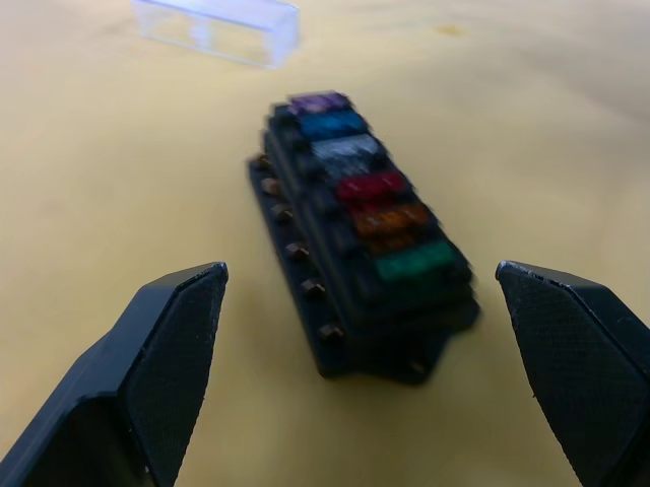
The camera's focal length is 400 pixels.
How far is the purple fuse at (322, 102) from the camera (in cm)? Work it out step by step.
Actual size ≈ 2.4 cm
Endpoints: (289, 106), (348, 99)
Size in pixels = √((348 − 289)² + (106 − 99)²) = 59 px
Distance from the camera = focal length × actual size / size in pixels = 400 × 2.4 / 59 = 16.3 cm
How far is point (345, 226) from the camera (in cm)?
11.5
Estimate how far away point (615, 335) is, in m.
0.06
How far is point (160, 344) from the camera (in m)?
0.07
